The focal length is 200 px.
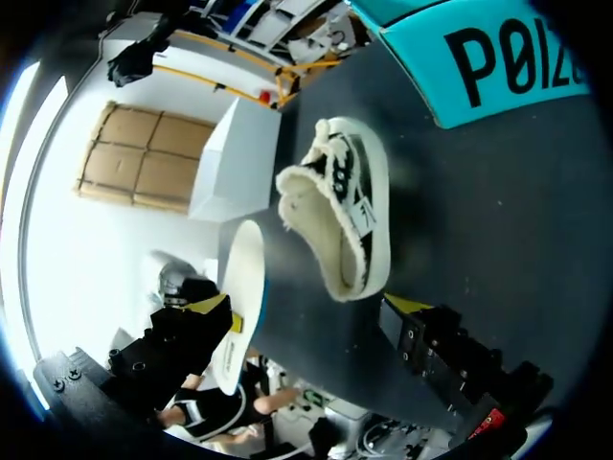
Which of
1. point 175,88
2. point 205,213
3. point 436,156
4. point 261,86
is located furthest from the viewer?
point 261,86

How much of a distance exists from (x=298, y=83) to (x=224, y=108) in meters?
0.88

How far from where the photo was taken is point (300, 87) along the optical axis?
182.8 cm

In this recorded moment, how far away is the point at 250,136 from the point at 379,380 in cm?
55.5

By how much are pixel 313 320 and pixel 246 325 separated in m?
0.14

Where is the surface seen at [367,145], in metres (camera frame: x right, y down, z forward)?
(0.075, -0.102, 0.231)

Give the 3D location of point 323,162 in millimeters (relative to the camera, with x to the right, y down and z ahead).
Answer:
(20, -77, 234)

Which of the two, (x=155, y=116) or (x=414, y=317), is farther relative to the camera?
(x=155, y=116)

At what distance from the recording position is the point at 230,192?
0.42 m

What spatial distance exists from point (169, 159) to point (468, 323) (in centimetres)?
170.9

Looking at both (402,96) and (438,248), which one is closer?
(438,248)

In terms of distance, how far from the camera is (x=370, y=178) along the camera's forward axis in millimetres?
233

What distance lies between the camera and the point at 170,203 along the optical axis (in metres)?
1.20

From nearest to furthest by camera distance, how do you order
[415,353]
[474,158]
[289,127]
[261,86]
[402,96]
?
[415,353], [474,158], [402,96], [289,127], [261,86]

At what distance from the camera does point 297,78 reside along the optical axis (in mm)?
1865

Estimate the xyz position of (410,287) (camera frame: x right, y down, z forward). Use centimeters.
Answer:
(11.9, 6.9, 20.5)

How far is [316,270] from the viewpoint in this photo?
32.7 centimetres

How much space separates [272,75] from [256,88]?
242mm

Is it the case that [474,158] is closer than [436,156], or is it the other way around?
[474,158]

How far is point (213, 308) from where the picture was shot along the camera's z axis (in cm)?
8.6

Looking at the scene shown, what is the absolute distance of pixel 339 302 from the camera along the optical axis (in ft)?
0.92

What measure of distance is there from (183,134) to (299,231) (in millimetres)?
1600

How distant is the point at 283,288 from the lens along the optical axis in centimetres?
39.0
